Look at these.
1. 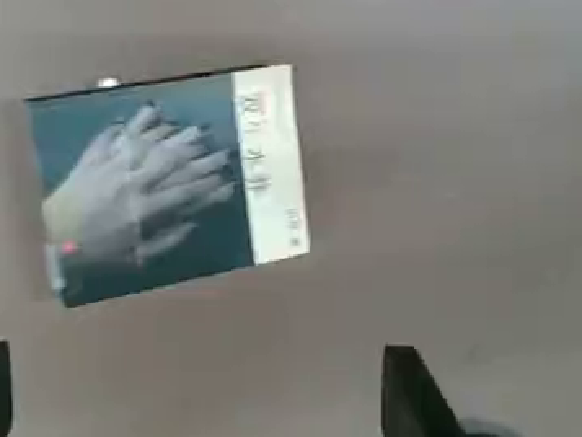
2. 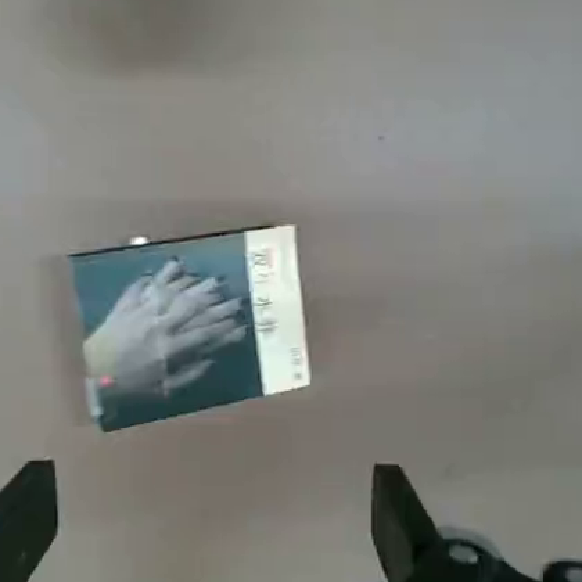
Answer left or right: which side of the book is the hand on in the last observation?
right
